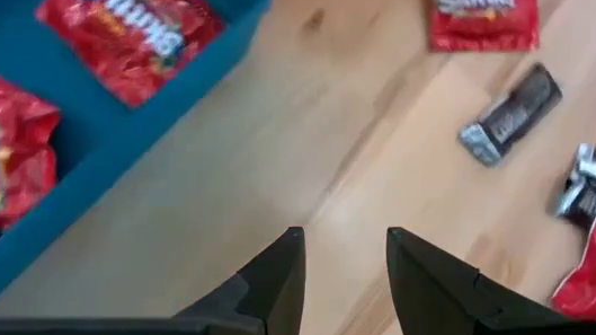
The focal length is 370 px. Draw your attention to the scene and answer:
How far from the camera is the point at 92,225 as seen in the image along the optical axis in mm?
200

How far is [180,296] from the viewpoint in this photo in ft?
0.67

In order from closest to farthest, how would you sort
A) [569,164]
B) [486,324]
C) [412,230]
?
[486,324] → [412,230] → [569,164]

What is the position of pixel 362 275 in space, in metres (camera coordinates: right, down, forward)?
(0.039, 0.066, 0.219)

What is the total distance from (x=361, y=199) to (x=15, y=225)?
0.549 feet

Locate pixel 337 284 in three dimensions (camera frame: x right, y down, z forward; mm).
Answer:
(24, 70, 216)

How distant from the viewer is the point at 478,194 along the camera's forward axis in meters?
0.24

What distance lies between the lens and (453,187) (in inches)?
9.25

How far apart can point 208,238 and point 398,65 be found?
16.1cm

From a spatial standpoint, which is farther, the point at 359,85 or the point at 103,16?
the point at 359,85

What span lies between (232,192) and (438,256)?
0.489 feet

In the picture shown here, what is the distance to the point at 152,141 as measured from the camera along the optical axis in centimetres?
20.4

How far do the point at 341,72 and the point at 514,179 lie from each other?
0.14 metres

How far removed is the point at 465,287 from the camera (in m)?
0.07

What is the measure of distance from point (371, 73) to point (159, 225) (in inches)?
6.20

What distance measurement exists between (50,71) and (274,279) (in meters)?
0.20

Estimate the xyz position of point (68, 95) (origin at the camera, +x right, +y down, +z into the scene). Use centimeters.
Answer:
(-12.4, -3.9, 20.3)

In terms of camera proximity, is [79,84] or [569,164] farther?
[569,164]

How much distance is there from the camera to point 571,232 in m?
0.24

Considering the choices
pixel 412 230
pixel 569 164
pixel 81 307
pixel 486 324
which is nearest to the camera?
pixel 486 324

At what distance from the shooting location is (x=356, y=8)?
23.8cm

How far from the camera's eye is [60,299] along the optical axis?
0.635 ft

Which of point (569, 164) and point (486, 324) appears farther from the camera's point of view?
point (569, 164)
